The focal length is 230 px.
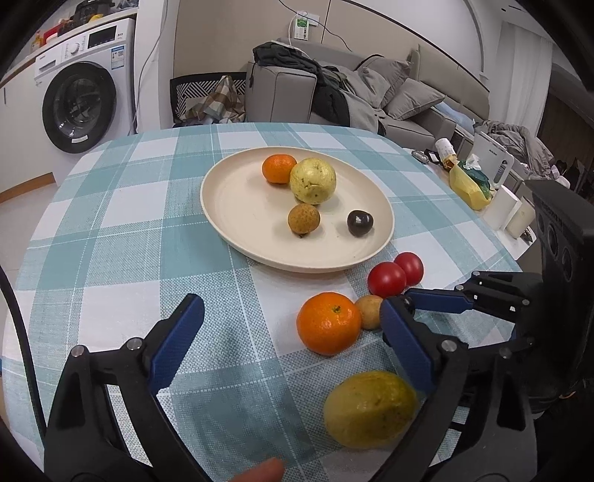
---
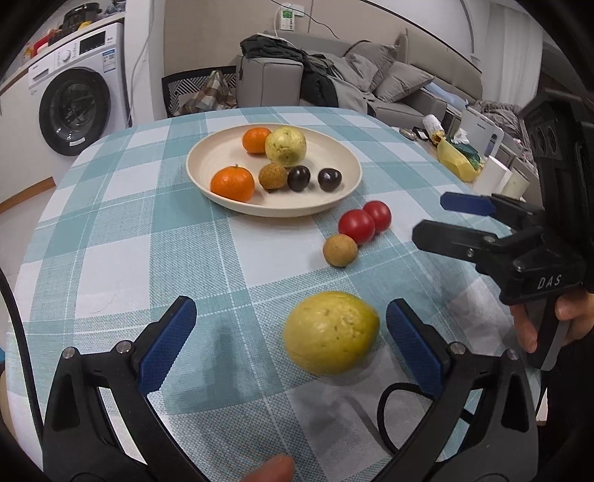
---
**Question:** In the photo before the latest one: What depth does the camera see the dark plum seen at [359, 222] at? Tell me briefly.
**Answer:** I'd estimate 21.0 centimetres.

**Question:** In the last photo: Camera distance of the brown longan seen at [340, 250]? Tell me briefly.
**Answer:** About 16.4 centimetres from the camera.

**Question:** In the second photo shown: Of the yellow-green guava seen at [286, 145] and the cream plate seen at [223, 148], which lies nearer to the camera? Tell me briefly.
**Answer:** Should be the yellow-green guava.

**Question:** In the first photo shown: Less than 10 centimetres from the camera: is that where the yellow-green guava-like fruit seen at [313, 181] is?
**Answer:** no

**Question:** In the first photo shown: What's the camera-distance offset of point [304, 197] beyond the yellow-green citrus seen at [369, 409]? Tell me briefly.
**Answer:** My estimate is 14.6 centimetres.

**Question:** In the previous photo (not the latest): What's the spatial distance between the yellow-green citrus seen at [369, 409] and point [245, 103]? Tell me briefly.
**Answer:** That's roughly 158.2 centimetres.

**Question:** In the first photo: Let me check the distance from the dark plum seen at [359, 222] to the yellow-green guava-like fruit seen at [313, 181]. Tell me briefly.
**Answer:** Close to 5.9 centimetres.

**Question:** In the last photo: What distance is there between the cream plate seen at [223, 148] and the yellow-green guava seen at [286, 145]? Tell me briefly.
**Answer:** My estimate is 10.0 centimetres.

